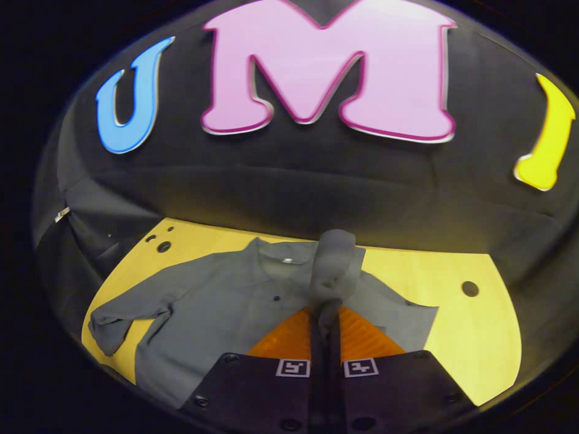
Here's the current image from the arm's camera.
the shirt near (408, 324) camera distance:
10.5 inches
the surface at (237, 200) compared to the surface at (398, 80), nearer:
The surface at (398, 80)
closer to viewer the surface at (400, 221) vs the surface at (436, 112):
The surface at (436, 112)
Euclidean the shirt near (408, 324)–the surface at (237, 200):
18.2 inches
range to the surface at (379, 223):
15.5 inches
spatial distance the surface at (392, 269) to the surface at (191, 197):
21.0 inches
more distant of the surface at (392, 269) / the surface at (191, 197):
The surface at (191, 197)
